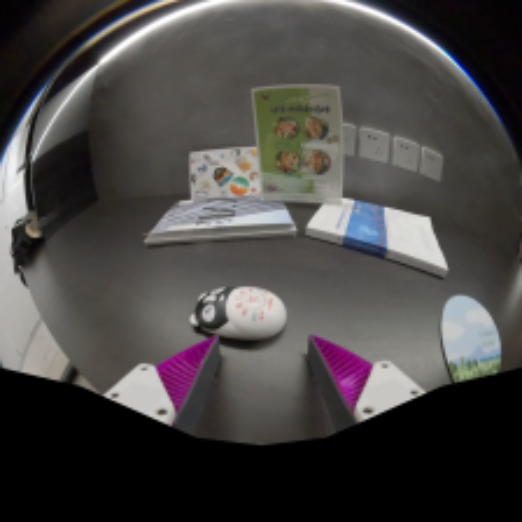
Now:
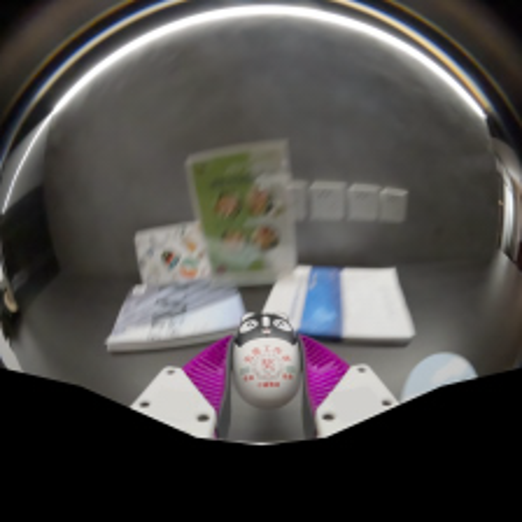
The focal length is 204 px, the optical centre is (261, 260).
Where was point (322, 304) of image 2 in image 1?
[367, 224]
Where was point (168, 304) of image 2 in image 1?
[216, 210]
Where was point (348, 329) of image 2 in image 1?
[390, 246]
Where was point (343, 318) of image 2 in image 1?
[386, 237]
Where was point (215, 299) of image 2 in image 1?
[264, 209]
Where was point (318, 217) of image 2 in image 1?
[365, 156]
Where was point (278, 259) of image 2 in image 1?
[326, 185]
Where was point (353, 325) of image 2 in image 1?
[394, 244]
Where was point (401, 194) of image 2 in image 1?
[438, 156]
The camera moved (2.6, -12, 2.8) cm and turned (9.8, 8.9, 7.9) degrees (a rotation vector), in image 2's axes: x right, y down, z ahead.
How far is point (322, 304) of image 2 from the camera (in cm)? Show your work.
Same point in image 1: (367, 224)
Lens distortion: too large to triangulate
Estimated depth ≈ 39.0 cm
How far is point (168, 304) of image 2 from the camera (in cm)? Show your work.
Same point in image 1: (216, 210)
Lens distortion: too large to triangulate
Estimated depth ≈ 43.0 cm
